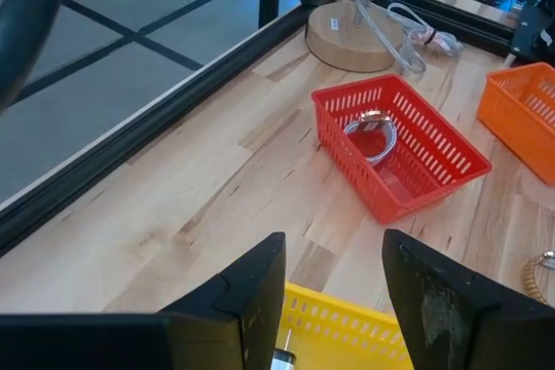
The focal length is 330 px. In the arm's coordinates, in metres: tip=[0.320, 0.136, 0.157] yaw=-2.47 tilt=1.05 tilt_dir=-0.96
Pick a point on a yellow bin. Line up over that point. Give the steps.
Yellow bin: pixel (335, 329)
Spot straight below the gripper: (298, 365)
Gap right in the picture ~ 0.024 m
Gap up in the picture ~ 0.018 m
Picture right, in the arm's axes = (cos(yaw), sin(yaw)) = (cos(-2.47), sin(-2.47)) = (-0.783, -0.622)
Picture up, in the arm's axes = (-sin(yaw), cos(yaw)) = (0.622, -0.783)
Move = gap right * picture right + gap up * picture up = 0.024 * (-0.783, -0.622) + 0.018 * (0.622, -0.783) = (-0.008, -0.029) m
Target = tip + move = (0.320, 0.136) + (-0.008, -0.029) = (0.312, 0.107) m
Distance to move = sqrt((-0.008)**2 + (-0.029)**2) = 0.030 m
Lined up already (within 0.02 m)? 0.030 >= 0.02, so no
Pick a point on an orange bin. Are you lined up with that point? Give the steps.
Orange bin: pixel (552, 113)
Spot straight below the gripper: (298, 365)
Gap right in the picture ~ 0.317 m
Gap up in the picture ~ 0.288 m
Picture right, in the arm's axes = (cos(yaw), sin(yaw)) = (cos(-2.47), sin(-2.47)) = (-0.783, -0.622)
Picture up, in the arm's axes = (-sin(yaw), cos(yaw)) = (0.622, -0.783)
Move = gap right * picture right + gap up * picture up = 0.317 * (-0.783, -0.622) + 0.288 * (0.622, -0.783) = (-0.069, -0.423) m
Target = tip + move = (0.320, 0.136) + (-0.069, -0.423) = (0.251, -0.287) m
Distance to move = sqrt((-0.069)**2 + (-0.423)**2) = 0.429 m
Lined up (within 0.02 m)? 0.429 >= 0.02, so no
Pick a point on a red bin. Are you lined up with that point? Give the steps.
Red bin: pixel (428, 134)
Spot straight below the gripper: (298, 365)
Gap right in the picture ~ 0.131 m
Gap up in the picture ~ 0.216 m
Picture right, in the arm's axes = (cos(yaw), sin(yaw)) = (cos(-2.47), sin(-2.47)) = (-0.783, -0.622)
Picture up, in the arm's axes = (-sin(yaw), cos(yaw)) = (0.622, -0.783)
Move = gap right * picture right + gap up * picture up = 0.131 * (-0.783, -0.622) + 0.216 * (0.622, -0.783) = (0.032, -0.251) m
Target = tip + move = (0.320, 0.136) + (0.032, -0.251) = (0.352, -0.115) m
Distance to move = sqrt(0.032**2 + (-0.251)**2) = 0.253 m
Lined up (within 0.02 m)? 0.253 >= 0.02, so no
